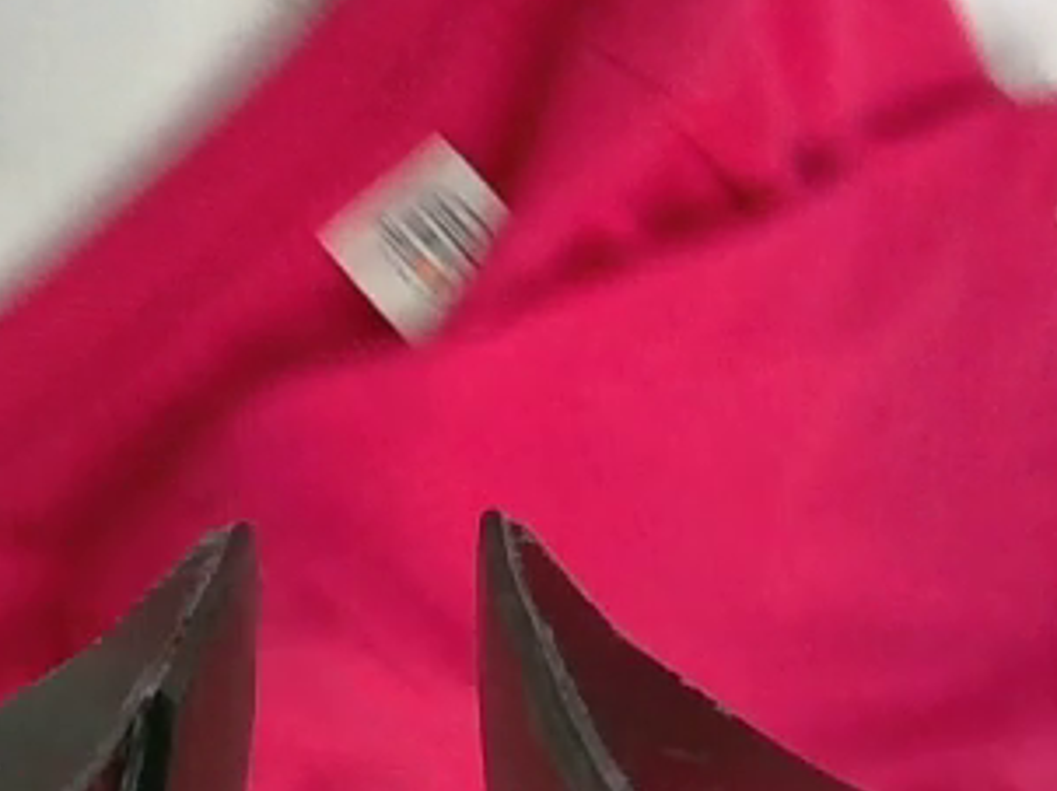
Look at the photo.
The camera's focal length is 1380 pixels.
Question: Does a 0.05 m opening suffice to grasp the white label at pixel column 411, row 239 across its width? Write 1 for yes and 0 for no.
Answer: 1

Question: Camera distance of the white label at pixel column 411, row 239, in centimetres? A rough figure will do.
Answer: 21

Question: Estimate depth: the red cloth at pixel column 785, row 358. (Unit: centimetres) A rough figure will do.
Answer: 25

